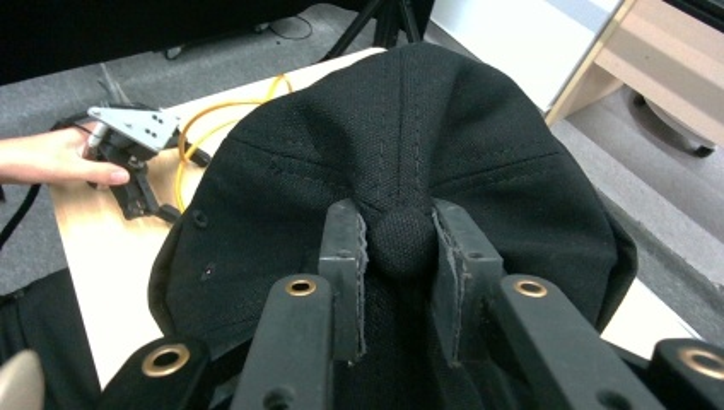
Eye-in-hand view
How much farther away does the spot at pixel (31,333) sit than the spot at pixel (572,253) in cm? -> Around 32.1 centimeters
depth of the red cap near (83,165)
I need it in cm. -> Not in the image
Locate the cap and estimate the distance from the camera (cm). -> (402,144), 11.2 centimeters
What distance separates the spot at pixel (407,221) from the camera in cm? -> Around 9.5 centimeters
